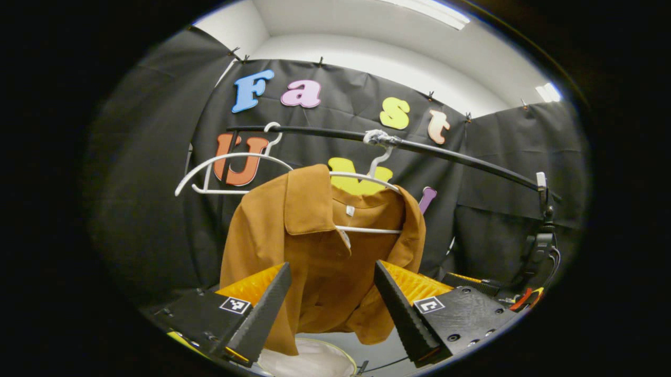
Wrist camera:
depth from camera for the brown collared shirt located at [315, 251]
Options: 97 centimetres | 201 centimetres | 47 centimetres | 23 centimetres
23 centimetres
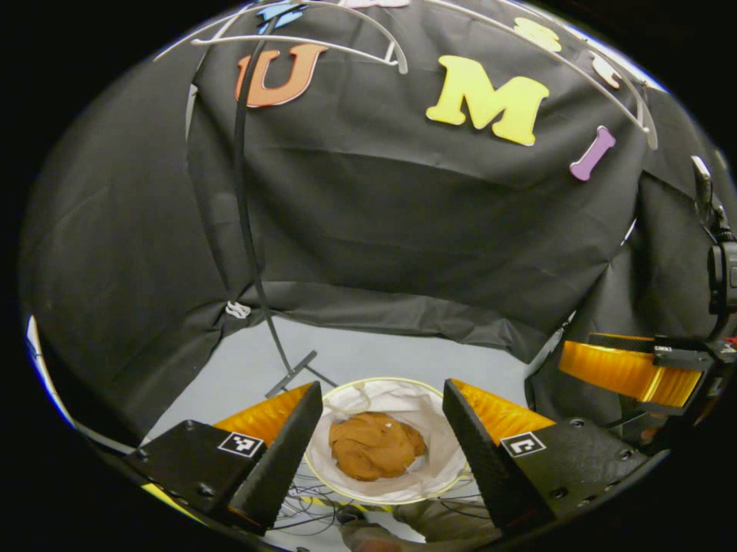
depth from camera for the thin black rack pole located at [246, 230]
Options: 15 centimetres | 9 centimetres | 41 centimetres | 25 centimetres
41 centimetres
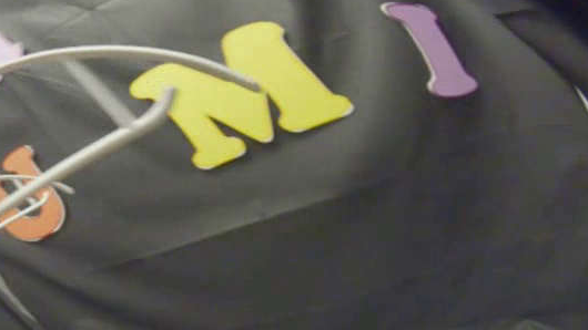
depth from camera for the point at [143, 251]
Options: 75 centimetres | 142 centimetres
75 centimetres
